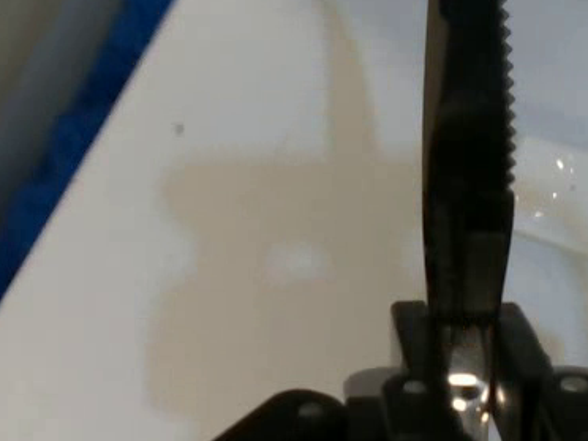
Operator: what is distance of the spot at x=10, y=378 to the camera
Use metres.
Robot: 0.367 m
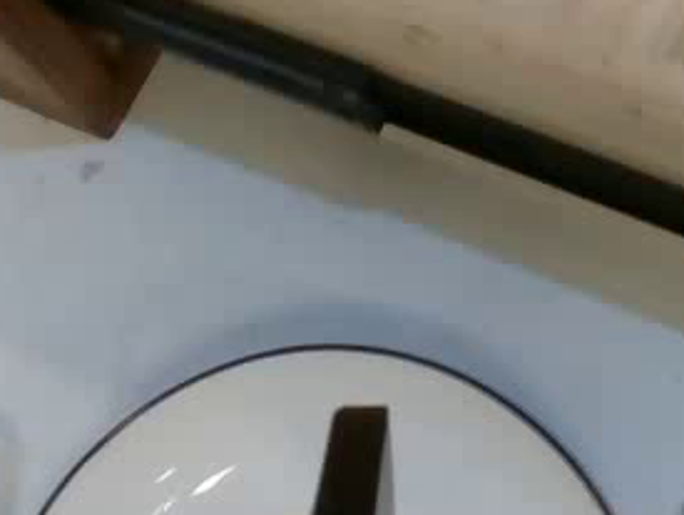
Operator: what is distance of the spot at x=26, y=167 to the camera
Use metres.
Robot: 0.507 m
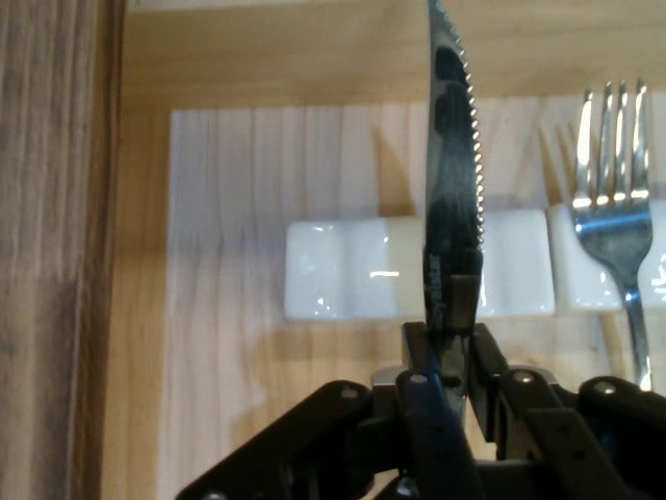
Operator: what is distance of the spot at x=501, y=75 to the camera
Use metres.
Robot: 0.246 m
